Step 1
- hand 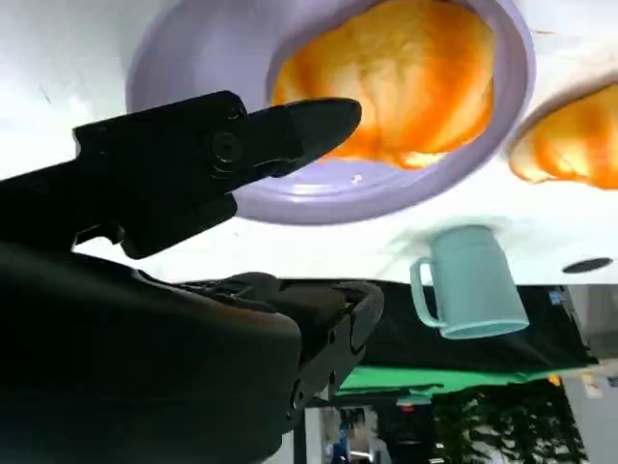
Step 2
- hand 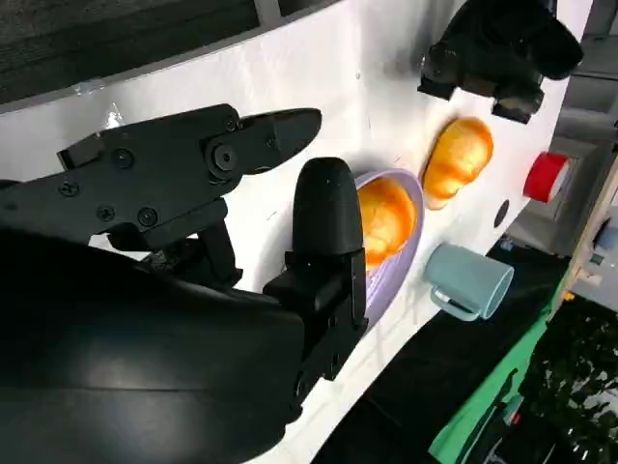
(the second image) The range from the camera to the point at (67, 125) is 0.15 meters.
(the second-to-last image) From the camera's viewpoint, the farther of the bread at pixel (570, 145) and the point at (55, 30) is the bread at pixel (570, 145).
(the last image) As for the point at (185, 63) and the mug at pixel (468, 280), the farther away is the mug at pixel (468, 280).
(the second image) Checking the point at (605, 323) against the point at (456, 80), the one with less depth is the point at (456, 80).
